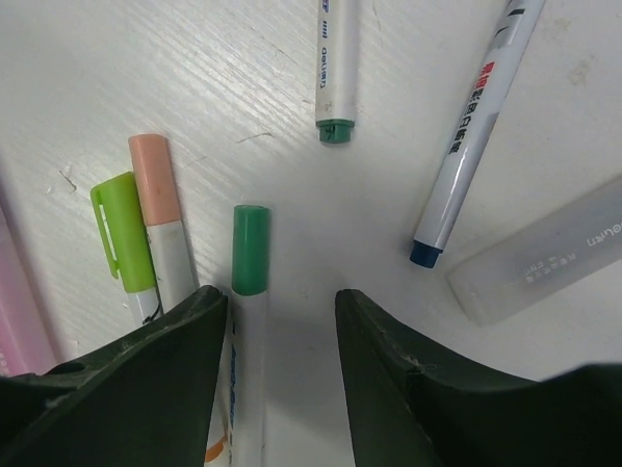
Q: Splitting the picture with one vertical line so the green cap at (x=250, y=251) and the lime-capped pen at (x=124, y=244) land on different sides, which side gets the green cap at (x=250, y=251): right or left?
A: Right
Q: Suppose the image were accidentally flipped horizontally. Would the lime-capped pen at (x=124, y=244) then show up to the left or right of the green cap at (x=250, y=251)?
A: Right
Q: Swinging the camera right or left would put the salmon-capped pen at (x=155, y=177) closer to the centre of view. Which is it?
A: Left
